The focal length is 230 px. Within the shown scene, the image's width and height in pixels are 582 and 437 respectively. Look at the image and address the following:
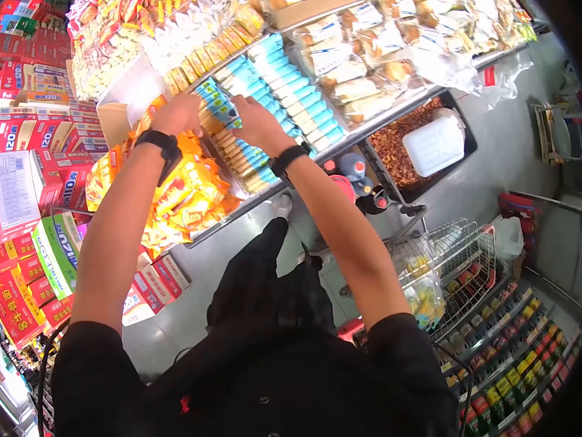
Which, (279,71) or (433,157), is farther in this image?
(433,157)

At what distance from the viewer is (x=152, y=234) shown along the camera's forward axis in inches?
17.67

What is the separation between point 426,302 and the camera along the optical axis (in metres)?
0.746

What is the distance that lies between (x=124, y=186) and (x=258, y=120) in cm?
24.0

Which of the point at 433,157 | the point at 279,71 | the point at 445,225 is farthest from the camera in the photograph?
the point at 445,225

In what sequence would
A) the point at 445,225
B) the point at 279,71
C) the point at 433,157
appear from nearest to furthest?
1. the point at 279,71
2. the point at 433,157
3. the point at 445,225

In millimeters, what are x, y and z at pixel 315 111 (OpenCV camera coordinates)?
(63, -249, 486)

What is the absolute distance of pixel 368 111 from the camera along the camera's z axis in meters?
0.483

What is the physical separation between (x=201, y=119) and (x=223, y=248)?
1.240 meters

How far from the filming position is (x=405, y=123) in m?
0.914

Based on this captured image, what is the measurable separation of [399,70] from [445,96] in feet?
2.492

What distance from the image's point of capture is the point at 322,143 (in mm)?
507

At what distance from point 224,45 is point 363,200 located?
94.3cm

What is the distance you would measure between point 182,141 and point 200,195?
116 mm

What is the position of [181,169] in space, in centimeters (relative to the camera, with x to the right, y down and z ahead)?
(-18.9, -8.5, 35.0)

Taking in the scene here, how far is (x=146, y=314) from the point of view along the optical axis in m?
1.083

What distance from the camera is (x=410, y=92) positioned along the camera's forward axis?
0.549 m

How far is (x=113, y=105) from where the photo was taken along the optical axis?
57.3cm

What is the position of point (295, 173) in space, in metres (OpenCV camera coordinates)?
(0.007, -0.064, 0.318)

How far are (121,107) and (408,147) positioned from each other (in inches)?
47.59

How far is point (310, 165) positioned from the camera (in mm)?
306
